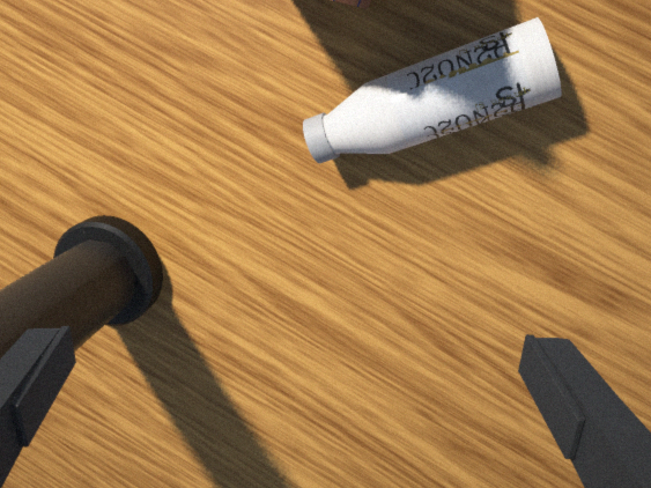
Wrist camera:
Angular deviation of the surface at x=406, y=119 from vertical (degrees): 79
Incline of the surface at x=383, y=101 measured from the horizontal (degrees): 27
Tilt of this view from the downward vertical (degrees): 23
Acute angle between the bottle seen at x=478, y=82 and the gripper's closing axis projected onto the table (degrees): 22
